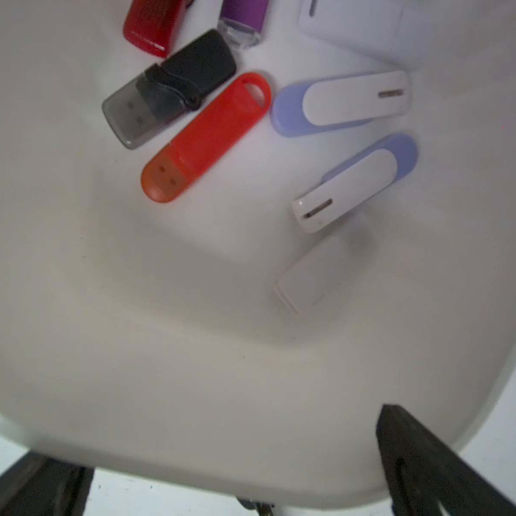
Input: Give me the side offset to the usb flash drive at [327, 104], measured from the fingertips. Measure in millimetres.
Output: right by 41 mm
Input: Question for the scene: gripper goes 30 mm ahead in its facing direction — is the usb flash drive at [327, 104] still beyond it?
Output: yes
Input: What left-right and up-down translation of the end effector aligns it with the red swivel drive at [238, 108], leaving depth alone (millimetres)?
Output: right by 2 mm, up by 86 mm
Input: Along the gripper's pointing direction, how far is the fingertip plane from the red swivel drive at [238, 108] (millimetres)?
Output: 72 mm
Input: wrist cam: the usb flash drive at [327, 104] above or below the jaws' center line, how far
Measure in millimetres.
Output: up by 87 mm
